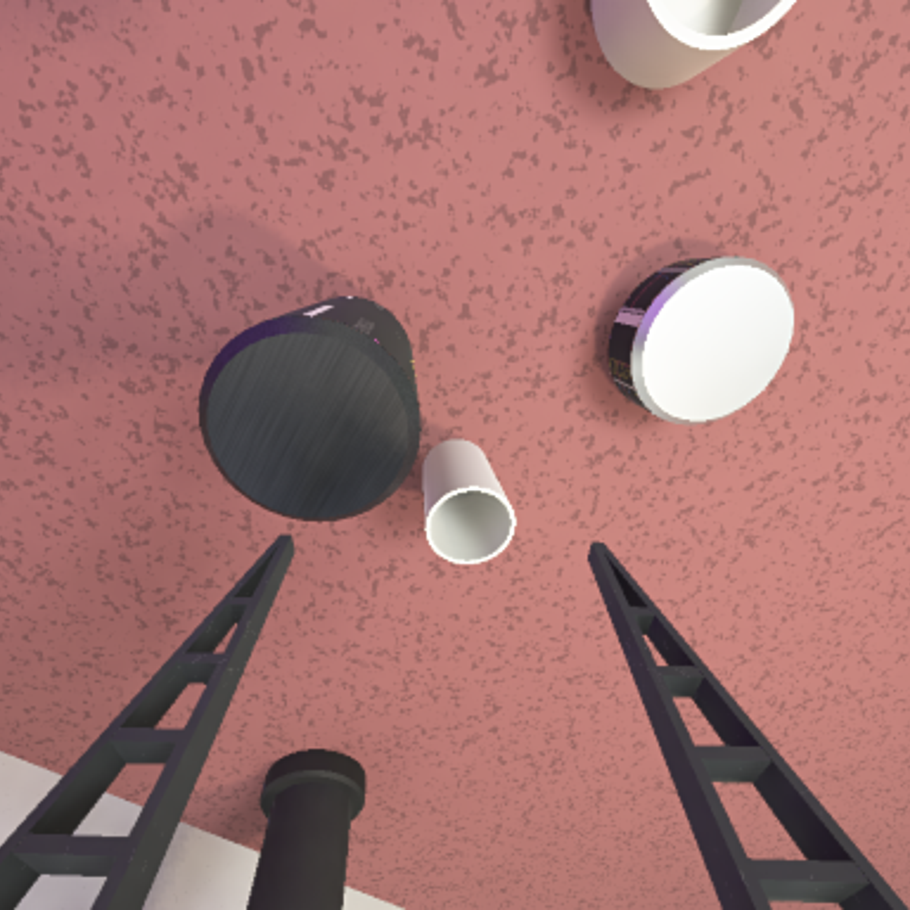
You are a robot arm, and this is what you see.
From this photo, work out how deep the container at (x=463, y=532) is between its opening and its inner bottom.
6.3 cm.
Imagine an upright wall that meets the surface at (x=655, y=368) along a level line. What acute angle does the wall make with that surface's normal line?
2°.
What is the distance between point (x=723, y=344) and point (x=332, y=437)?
20.3 cm.
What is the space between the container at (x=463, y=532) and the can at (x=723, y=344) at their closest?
8.7 cm.
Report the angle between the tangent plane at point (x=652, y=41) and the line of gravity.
1°.
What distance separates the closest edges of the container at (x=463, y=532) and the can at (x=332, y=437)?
3.7 cm.
